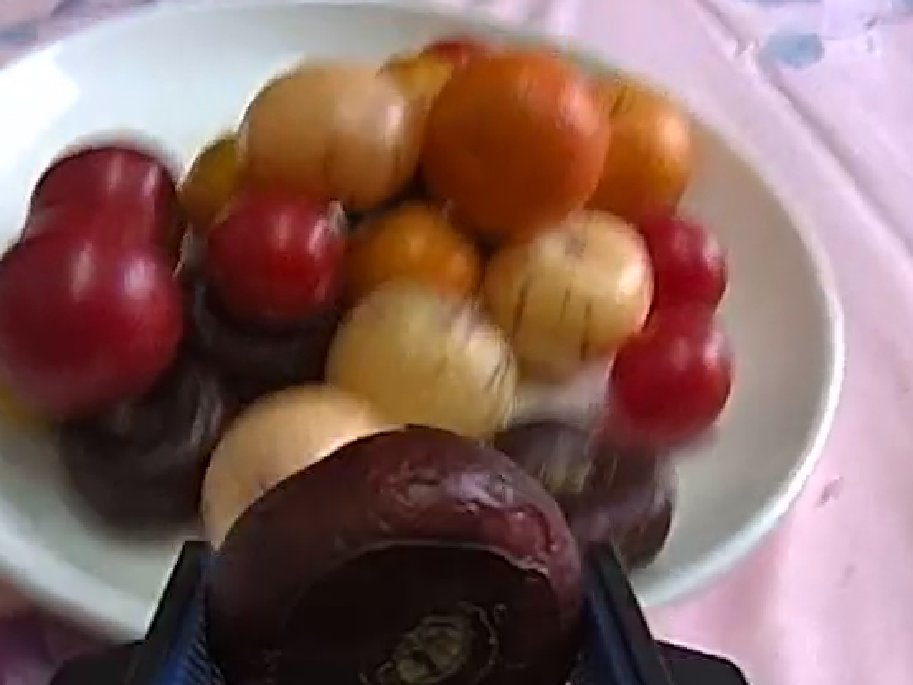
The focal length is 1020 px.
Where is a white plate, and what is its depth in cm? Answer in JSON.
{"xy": [175, 71], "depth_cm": 32.8}
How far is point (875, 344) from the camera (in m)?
0.290
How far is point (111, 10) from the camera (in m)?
0.410
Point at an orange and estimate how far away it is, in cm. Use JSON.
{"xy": [514, 124], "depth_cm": 23.2}
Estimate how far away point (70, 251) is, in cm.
19.1
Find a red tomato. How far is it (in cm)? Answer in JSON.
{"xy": [276, 251], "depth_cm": 22.0}
